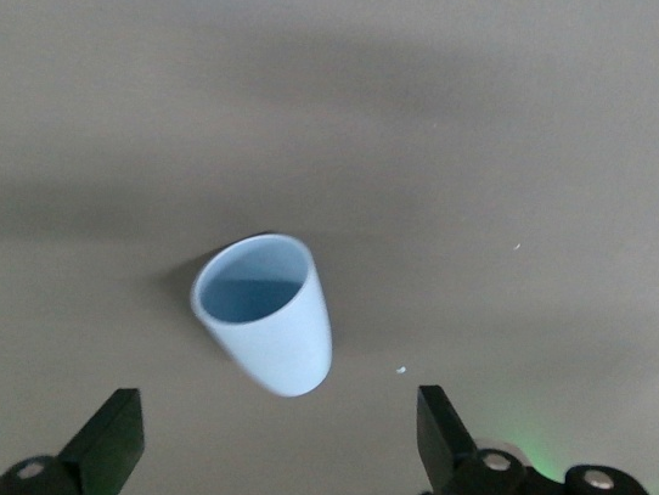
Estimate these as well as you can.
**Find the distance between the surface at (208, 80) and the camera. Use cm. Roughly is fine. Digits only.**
26

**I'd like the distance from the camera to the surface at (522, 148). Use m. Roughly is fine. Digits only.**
0.34

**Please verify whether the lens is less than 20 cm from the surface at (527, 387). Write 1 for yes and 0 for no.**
0

